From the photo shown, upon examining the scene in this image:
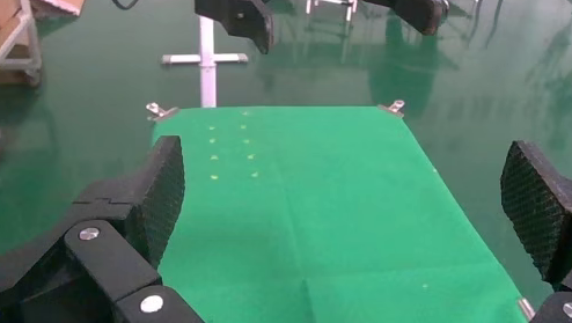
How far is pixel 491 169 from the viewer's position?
7.069ft

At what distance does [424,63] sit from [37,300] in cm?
311.0

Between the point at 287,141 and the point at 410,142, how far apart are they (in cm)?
27.0

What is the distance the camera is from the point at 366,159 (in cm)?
105.2

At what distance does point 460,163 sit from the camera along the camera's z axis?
2198mm

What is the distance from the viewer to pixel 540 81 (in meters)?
2.831

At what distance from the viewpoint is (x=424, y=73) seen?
289.2cm

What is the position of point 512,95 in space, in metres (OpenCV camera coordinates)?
(1.250, -0.364, 2.694)

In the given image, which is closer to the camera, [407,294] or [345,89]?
[407,294]

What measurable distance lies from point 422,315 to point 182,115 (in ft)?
2.370

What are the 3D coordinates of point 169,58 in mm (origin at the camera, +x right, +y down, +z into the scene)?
(-612, -549, 2682)

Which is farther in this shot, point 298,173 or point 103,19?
point 103,19

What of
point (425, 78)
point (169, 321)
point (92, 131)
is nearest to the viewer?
point (169, 321)

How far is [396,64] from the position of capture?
9.857 ft

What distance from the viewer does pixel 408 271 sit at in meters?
0.808

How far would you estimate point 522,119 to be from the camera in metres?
2.488

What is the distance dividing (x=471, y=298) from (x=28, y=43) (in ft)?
7.358

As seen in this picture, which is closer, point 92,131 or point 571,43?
point 92,131

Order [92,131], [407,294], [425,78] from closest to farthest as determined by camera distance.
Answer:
[407,294]
[92,131]
[425,78]

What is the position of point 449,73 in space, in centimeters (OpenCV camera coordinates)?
(96.7, -51.9, 289.4)

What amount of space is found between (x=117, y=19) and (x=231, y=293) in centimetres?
278.2

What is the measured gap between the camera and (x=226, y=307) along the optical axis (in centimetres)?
75.5

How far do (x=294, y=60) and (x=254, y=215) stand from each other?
2.236m
